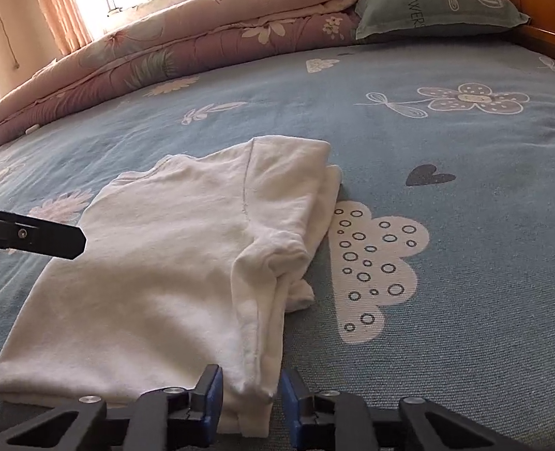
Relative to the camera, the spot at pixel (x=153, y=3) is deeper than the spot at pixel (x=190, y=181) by 202.3 centimeters.
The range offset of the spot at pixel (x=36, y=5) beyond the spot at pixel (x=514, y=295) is 201.0 centimeters.
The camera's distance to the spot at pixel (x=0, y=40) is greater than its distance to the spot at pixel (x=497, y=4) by 130.4 centimeters.
